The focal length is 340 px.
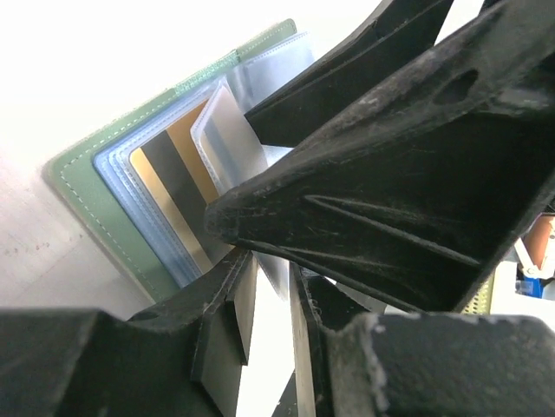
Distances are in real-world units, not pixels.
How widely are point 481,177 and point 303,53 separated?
5.94 inches

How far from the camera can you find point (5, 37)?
0.09 meters

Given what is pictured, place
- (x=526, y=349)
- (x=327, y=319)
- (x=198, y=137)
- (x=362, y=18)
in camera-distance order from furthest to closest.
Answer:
1. (x=362, y=18)
2. (x=198, y=137)
3. (x=327, y=319)
4. (x=526, y=349)

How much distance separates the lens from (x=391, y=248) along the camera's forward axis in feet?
0.30

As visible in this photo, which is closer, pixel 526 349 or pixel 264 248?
pixel 526 349

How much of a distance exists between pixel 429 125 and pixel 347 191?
0.085 ft

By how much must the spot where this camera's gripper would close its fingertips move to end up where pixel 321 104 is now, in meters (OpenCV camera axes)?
(0.023, -0.063, 0.002)

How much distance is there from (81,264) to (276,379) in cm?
15.7

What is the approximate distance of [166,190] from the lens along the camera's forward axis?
0.426ft

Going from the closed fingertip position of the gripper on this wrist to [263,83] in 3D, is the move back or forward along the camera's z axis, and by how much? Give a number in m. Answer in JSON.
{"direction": "forward", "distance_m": 0.026}

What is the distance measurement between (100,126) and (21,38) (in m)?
0.03

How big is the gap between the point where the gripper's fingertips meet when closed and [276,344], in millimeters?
98

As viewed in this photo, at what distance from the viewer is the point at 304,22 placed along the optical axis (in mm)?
210

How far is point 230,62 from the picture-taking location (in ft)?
0.52

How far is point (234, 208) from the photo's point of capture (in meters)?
0.10

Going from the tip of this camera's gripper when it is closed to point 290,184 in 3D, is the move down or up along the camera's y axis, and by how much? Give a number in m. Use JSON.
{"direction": "up", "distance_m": 0.023}

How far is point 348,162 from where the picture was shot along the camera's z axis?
8.4 centimetres

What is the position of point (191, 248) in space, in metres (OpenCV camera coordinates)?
(-0.038, 0.017, 0.143)

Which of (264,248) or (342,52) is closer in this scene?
(264,248)

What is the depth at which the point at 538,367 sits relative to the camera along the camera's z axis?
29mm

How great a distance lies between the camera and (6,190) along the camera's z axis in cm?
9.5

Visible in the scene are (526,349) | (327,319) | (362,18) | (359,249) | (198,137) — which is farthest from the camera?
(362,18)

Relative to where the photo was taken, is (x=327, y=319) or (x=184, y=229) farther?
(x=184, y=229)

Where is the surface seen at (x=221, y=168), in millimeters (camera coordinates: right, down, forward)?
(-22, -15, 127)

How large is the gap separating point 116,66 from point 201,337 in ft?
0.34

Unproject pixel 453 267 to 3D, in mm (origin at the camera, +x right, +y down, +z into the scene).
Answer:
(45, 15, 88)
